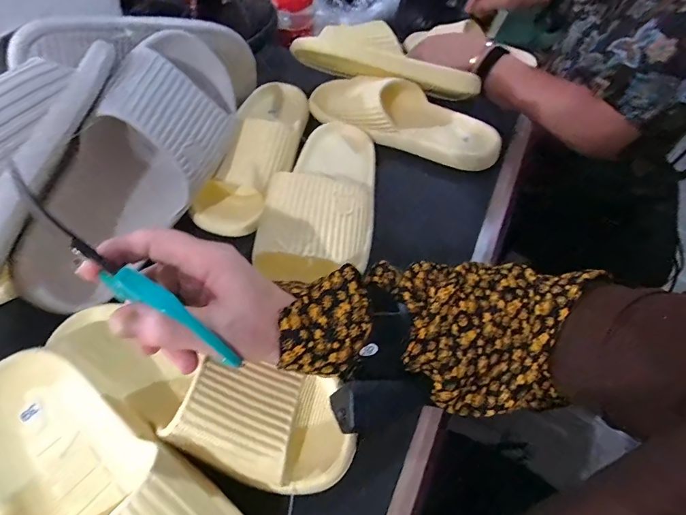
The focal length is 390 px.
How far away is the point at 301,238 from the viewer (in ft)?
1.13

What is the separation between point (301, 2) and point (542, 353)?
751mm

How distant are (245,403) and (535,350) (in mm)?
205

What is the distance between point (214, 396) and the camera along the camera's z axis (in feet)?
0.82

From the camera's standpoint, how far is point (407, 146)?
47.2 cm

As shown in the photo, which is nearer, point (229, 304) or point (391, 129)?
point (229, 304)

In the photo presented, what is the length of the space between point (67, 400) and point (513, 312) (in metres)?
0.32

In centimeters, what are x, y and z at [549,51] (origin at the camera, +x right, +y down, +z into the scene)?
(44.1, -43.9, 82.7)

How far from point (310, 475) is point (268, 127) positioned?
32.8 centimetres

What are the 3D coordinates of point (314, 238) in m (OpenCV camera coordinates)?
(-0.026, -0.017, 0.347)

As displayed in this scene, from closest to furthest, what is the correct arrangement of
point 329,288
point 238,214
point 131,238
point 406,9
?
point 131,238 < point 329,288 < point 238,214 < point 406,9

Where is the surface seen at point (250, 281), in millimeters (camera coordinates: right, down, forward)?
(-56, 15, 236)

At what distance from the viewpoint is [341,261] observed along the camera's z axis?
1.155ft

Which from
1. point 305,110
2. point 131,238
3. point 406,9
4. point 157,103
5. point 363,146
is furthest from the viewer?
point 406,9

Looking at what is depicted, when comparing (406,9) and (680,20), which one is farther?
(406,9)

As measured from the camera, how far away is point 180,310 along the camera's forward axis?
0.20 metres

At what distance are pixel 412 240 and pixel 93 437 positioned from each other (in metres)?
0.33

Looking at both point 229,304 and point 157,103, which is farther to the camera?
point 157,103

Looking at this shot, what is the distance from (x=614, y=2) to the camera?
1.824 ft

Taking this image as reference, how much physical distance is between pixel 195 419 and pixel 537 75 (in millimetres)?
617

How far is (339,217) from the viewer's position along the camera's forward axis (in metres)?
0.36

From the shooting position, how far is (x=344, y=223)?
0.36 metres

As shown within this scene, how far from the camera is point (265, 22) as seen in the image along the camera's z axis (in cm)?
63.5
